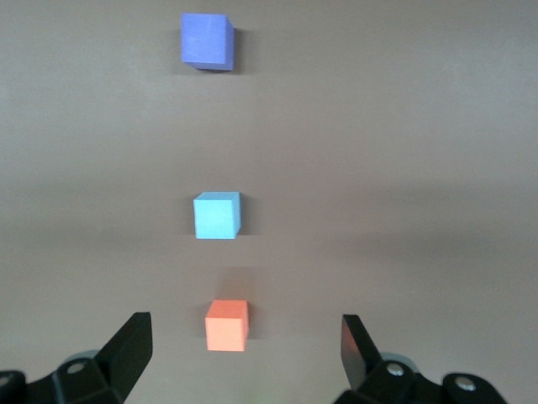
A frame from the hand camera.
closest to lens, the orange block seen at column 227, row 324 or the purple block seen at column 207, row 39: purple block
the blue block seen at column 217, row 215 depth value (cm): 48
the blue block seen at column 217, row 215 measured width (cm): 7
